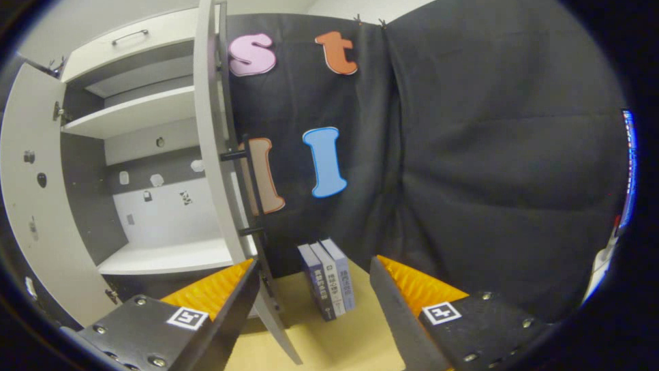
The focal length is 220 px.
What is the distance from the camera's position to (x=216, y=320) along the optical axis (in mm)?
72

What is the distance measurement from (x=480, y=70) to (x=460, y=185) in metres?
0.49

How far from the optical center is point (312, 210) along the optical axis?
2.855 feet

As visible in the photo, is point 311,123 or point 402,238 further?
point 402,238

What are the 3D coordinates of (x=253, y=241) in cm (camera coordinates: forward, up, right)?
(43.0, -13.6, -15.7)

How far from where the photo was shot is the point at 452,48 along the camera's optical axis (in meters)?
0.61

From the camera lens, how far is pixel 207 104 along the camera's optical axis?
0.17 m

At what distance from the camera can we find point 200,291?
9.4 cm

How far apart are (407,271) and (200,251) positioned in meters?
0.57

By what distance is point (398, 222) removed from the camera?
1032mm

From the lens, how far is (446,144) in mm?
743

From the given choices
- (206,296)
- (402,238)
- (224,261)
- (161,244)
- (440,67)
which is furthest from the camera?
(402,238)

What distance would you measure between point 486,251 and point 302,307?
26.63 inches

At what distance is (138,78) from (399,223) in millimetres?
1283

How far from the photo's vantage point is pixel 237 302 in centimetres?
9.7

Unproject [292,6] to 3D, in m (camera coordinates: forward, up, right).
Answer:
(1.996, 2.773, -0.443)

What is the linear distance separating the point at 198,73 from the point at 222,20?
1.445 ft

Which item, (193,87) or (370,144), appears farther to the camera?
(370,144)

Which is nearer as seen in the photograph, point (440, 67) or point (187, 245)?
point (187, 245)

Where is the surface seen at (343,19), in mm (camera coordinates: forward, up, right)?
(873, 1028, 108)

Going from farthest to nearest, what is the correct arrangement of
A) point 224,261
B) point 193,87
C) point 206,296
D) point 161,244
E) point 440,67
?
1. point 440,67
2. point 161,244
3. point 224,261
4. point 193,87
5. point 206,296

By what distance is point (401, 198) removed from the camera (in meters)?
1.01

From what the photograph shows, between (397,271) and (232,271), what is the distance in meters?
0.11
